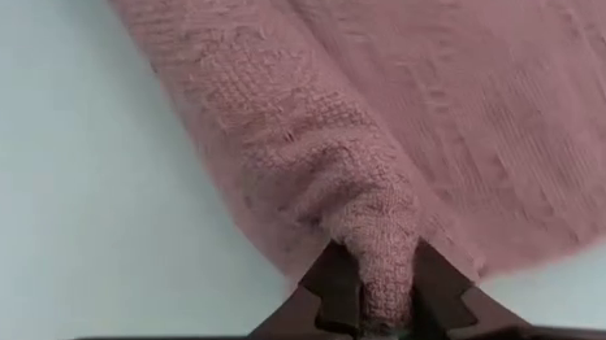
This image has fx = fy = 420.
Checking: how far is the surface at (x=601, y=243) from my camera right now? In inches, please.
6.2
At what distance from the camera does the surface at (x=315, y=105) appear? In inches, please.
4.2
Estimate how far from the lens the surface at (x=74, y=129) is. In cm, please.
15.9
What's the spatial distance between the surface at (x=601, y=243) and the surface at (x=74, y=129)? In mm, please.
206
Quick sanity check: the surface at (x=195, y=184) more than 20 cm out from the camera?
No
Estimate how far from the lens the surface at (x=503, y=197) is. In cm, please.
15.2
